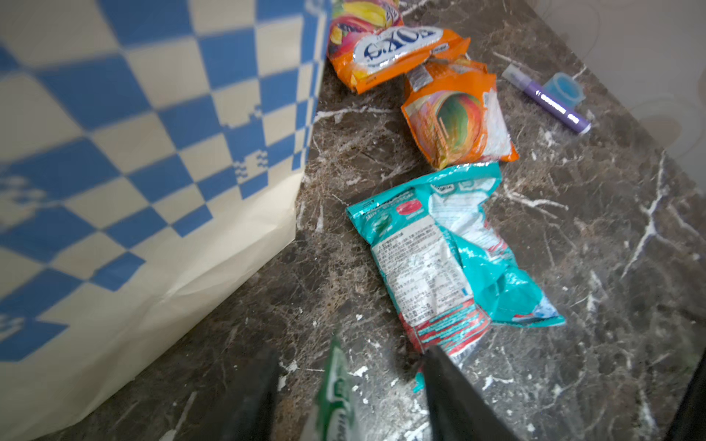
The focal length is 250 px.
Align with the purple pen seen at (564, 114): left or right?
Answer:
right
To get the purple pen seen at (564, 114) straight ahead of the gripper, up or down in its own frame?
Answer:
up
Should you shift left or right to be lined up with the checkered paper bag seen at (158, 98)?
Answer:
left
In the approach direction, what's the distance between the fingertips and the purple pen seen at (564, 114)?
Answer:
11.4in
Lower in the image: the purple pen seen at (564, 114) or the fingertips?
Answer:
the fingertips
